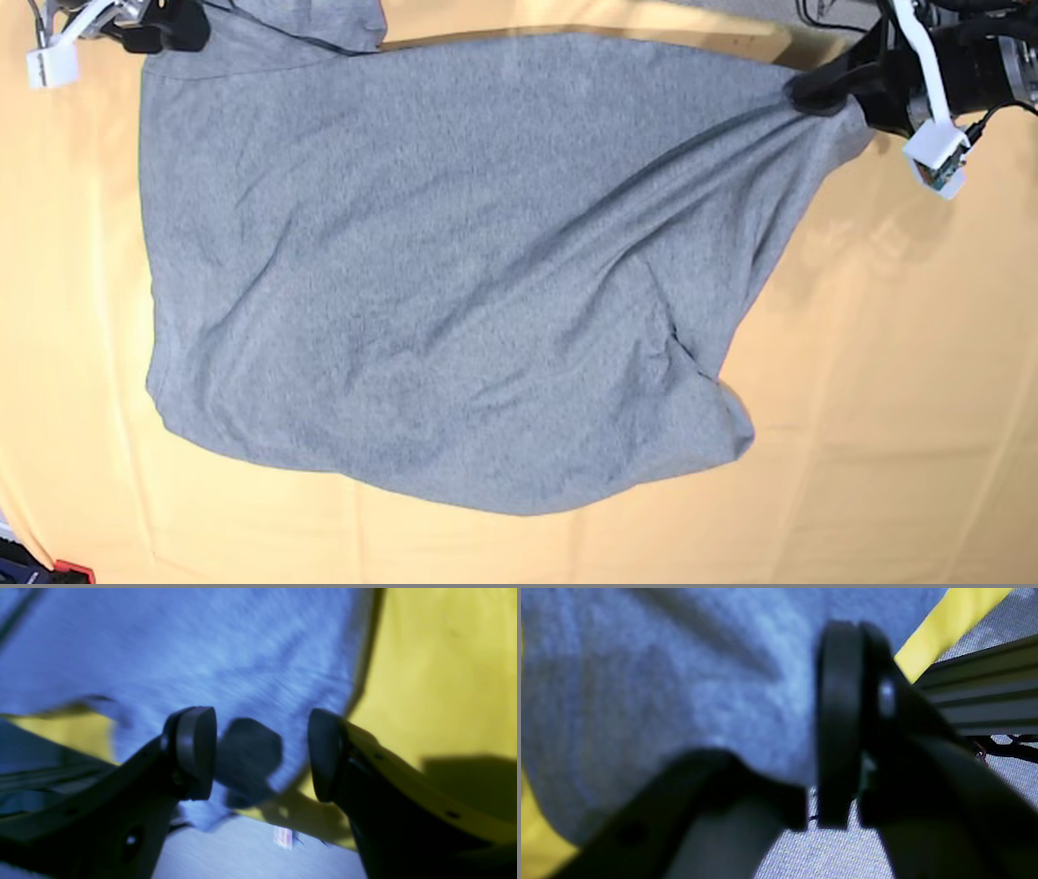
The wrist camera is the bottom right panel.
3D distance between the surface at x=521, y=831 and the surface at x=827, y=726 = 15.6 cm.
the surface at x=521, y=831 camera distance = 20.3 cm.
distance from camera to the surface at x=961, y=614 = 25.6 cm.
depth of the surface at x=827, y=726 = 9.8 cm.
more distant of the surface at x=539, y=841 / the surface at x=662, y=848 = The surface at x=539, y=841.
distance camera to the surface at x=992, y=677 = 35.4 cm.
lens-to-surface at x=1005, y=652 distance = 35.6 cm.
